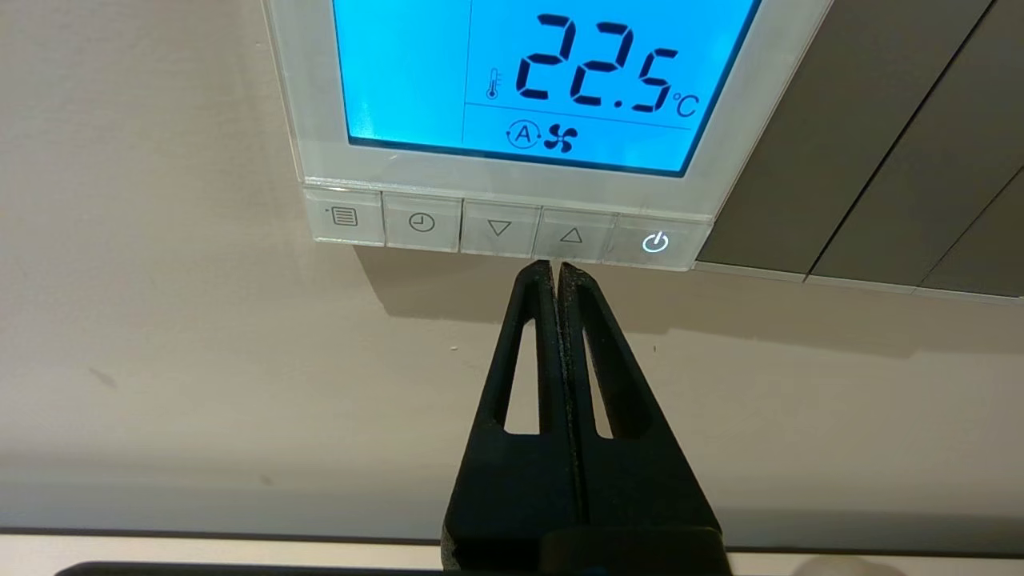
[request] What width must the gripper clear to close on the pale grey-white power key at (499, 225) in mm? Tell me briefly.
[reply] It's about 16 millimeters across.
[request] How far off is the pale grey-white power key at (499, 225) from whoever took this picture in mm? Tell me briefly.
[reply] That's 111 millimeters.
